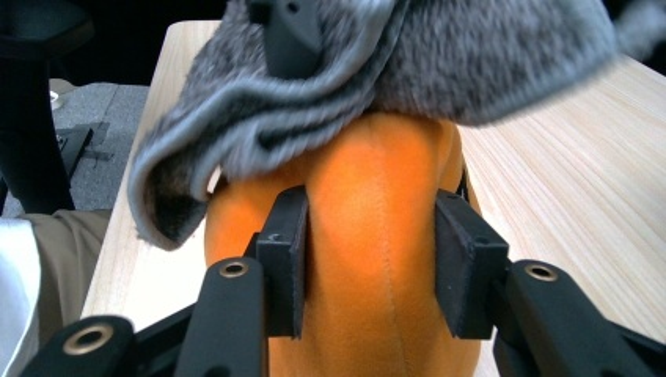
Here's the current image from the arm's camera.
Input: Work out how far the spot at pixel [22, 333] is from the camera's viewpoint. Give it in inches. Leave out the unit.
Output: 9.4
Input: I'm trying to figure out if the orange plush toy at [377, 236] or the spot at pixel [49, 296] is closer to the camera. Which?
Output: orange plush toy at [377, 236]
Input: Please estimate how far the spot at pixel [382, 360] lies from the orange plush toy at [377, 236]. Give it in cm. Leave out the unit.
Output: 2.9
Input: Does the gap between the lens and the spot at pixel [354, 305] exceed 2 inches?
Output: Yes.
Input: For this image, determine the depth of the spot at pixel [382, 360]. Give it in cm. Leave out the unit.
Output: 8.1
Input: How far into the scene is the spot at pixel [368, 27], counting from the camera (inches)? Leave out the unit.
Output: 3.0
